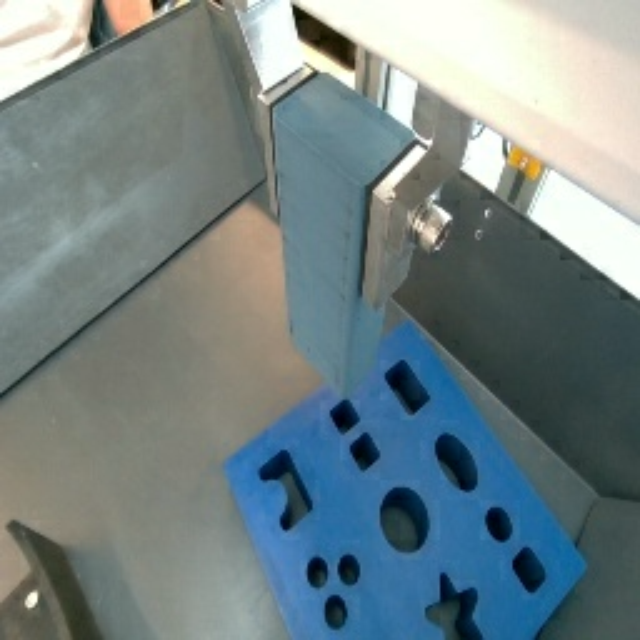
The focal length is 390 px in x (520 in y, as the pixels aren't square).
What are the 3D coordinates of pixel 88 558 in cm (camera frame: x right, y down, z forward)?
(-21.5, 17.2, 37.1)

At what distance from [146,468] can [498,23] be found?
43.0 cm

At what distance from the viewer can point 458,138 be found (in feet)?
0.319

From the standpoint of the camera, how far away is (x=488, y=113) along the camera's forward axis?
75mm

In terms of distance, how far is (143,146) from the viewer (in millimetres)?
513

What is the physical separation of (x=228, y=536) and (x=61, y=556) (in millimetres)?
154

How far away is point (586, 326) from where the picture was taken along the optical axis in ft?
1.138

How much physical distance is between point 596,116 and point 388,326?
0.427m

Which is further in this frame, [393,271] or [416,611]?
[416,611]

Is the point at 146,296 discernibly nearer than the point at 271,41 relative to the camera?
No

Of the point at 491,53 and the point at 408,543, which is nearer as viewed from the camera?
the point at 491,53

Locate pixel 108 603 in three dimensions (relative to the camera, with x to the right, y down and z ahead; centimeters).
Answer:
(-18.7, 19.6, 35.4)

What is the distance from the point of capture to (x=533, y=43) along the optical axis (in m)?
0.065

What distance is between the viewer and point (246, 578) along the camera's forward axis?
0.363 metres

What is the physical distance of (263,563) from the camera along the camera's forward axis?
32.3 cm

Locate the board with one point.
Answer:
(413,513)

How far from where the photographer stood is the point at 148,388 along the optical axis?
0.451 m

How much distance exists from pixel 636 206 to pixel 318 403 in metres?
0.336
